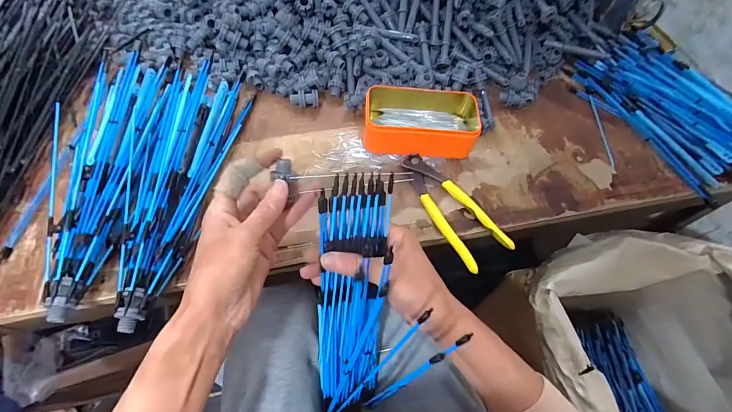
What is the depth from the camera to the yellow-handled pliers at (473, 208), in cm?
43.5
